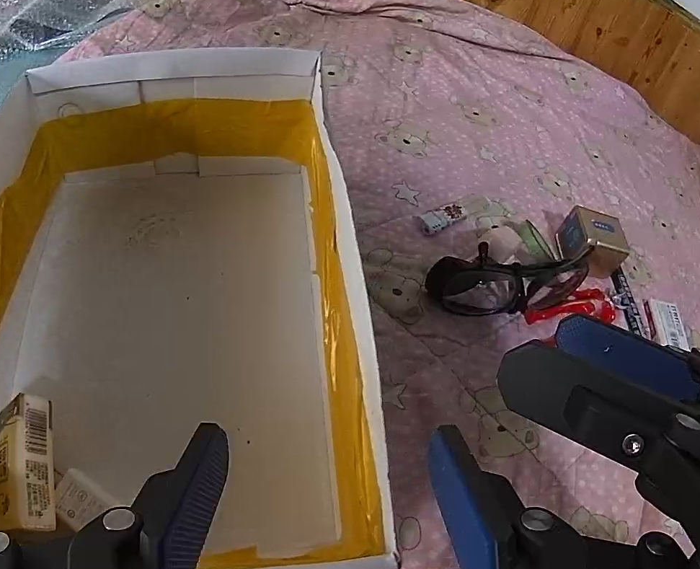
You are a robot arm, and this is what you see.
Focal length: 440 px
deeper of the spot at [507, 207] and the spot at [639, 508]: spot at [507, 207]
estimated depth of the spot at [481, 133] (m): 0.47
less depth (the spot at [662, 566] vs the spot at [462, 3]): spot at [662, 566]
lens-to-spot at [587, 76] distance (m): 0.58
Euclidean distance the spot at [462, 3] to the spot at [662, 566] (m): 0.71
